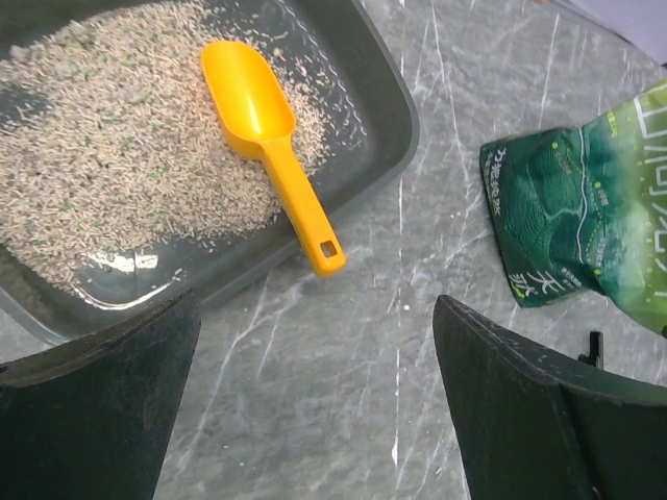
Question: On which side, left or right, of the fingers is the green bag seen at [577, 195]?
Answer: Right.

Question: On which side, left or right, of the fingers is the scoop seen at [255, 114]?
Answer: Left.

Question: from the fingertips, is the litter box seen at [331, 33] under 20 cm away
Reply YES or NO.
Answer: NO.

